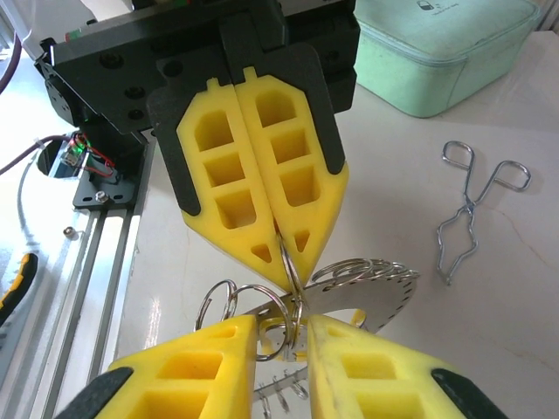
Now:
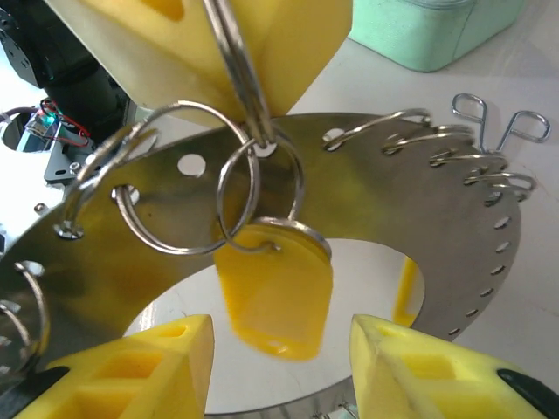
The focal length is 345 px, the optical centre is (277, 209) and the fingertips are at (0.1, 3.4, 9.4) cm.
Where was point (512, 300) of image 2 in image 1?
[479, 340]
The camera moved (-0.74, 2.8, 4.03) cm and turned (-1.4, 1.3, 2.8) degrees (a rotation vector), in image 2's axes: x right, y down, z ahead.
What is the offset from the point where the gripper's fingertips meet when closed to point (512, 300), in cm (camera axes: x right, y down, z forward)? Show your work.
Match in image 1: (479, 340)
Lens distortion: small
Corrected for the turn = (479, 340) rotated by (1.4, -1.3, -2.8) degrees = (473, 319)
Shift in x = 473 − 512 = -39 px
Pixels from centre = 473 − 277 = 196 px
Depth = (focal length × move right − pixels from centre × move ahead) ÷ shift = (345 × (-0.74) − 196 × 4.03) ÷ (-39) = (-255.3 − 789.88) ÷ (-39) = -1045.18 ÷ (-39) = 26.8 cm
Right of the camera ≈ 18.5 cm
Down from the camera ≈ 7.2 cm
Offset = (right, down, depth) − fingertips = (18.5, 7.2, 26.8) − (0.1, 3.4, 9.4) = (18.4, 3.8, 17.4) cm
Between the fingers? no
